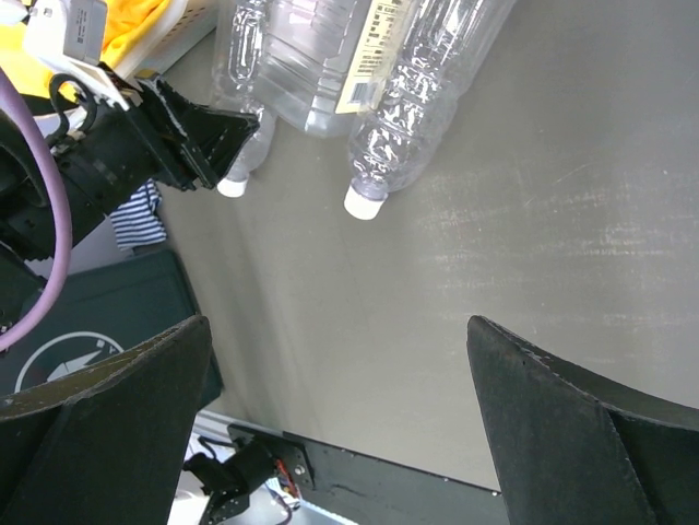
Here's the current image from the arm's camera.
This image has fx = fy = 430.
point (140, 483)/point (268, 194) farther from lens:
Point (268, 194).
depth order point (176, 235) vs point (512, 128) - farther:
Point (176, 235).
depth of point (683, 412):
71 mm.
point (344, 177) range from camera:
405 mm.
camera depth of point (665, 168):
250 mm.
